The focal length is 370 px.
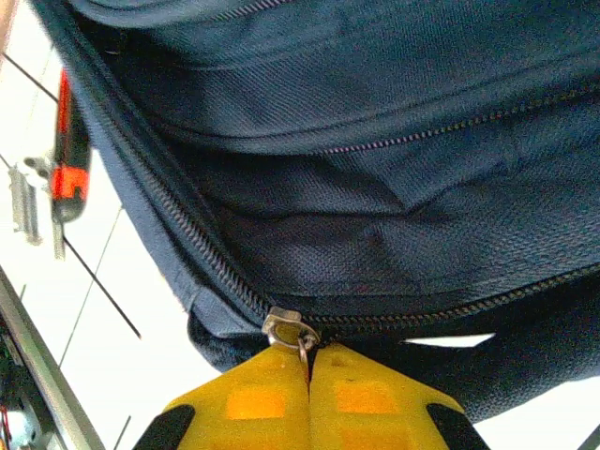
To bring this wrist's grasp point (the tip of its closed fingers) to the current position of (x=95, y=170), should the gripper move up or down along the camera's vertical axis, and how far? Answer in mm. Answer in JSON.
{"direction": "up", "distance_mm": 85}

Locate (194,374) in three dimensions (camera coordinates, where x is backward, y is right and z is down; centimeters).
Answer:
(-24.0, -6.8, 9.5)

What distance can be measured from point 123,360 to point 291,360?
252mm

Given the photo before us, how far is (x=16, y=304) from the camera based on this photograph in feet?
1.258

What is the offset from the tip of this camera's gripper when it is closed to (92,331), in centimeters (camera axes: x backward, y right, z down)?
(-21.3, -17.5, 5.1)

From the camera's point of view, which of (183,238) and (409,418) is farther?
(183,238)

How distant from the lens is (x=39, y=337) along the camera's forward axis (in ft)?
1.160

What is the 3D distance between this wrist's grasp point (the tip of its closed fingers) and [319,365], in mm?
17

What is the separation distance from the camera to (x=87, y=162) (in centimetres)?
31.5

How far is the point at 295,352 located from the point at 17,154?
452 millimetres

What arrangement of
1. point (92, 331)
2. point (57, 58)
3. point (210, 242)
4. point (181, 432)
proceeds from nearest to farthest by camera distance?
1. point (181, 432)
2. point (210, 242)
3. point (92, 331)
4. point (57, 58)

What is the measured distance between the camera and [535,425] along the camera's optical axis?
14.1 cm

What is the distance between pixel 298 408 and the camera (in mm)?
63

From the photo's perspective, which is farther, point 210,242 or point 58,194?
point 58,194

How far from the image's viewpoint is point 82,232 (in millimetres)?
320

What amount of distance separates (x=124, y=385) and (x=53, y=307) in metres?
0.124

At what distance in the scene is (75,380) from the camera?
1.040 ft

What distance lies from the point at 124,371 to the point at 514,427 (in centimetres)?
25.9

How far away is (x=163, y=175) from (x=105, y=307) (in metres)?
0.230

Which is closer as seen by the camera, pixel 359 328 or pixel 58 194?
pixel 359 328

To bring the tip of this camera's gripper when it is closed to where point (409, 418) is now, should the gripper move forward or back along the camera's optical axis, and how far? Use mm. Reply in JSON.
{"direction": "back", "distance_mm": 35}

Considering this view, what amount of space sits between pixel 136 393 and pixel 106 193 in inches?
6.25

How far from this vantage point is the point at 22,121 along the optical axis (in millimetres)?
397

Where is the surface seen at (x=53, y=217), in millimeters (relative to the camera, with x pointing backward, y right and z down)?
(-325, -218, -11)

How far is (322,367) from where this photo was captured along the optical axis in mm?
77

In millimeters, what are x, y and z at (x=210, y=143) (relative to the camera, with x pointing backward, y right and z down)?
(-150, -36, -35)

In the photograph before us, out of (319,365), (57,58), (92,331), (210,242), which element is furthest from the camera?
(57,58)
